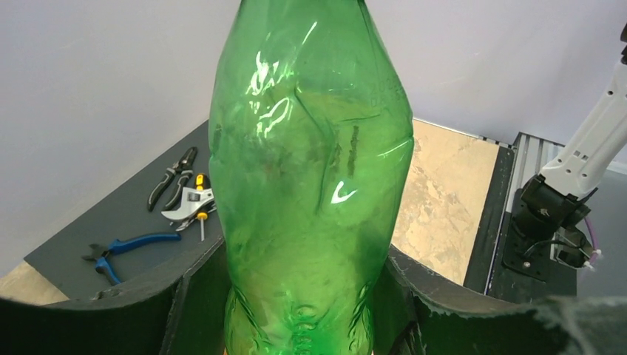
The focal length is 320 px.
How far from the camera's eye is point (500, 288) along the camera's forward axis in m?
0.517

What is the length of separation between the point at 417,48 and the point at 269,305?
79.9cm

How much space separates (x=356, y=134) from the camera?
0.079 metres

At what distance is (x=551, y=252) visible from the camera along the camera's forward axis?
1.812 feet

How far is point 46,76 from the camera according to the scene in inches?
19.85

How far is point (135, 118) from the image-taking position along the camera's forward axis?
0.665m

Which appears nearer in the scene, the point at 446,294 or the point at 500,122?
the point at 446,294

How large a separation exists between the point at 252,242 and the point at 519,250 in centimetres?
61.1

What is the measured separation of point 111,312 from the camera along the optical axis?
0.052m

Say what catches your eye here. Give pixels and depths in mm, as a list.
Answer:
- green bottle [310,185]: 79 mm

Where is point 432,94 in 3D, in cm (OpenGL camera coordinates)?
(29.6, 21.7, -81.7)

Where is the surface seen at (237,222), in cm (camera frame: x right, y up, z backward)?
(-2.2, -1.2, -8.6)

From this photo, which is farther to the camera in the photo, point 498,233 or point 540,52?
point 540,52

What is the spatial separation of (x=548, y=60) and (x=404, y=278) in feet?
2.557

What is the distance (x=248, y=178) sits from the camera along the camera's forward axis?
0.080 meters

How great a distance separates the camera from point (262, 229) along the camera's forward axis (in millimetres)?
84

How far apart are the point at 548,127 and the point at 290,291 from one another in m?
0.868

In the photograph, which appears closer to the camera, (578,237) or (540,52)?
(578,237)
